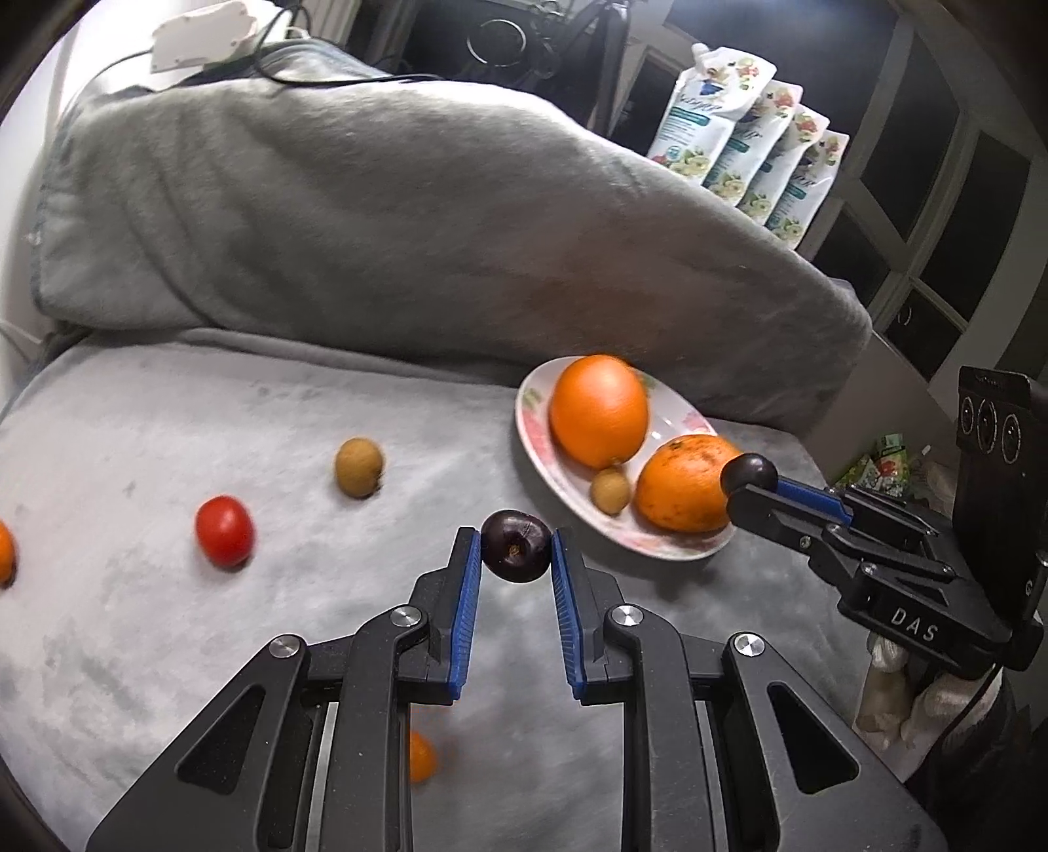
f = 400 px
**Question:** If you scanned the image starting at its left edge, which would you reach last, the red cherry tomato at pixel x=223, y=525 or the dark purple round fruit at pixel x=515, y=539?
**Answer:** the dark purple round fruit

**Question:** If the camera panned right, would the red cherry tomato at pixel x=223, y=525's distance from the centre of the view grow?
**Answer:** yes

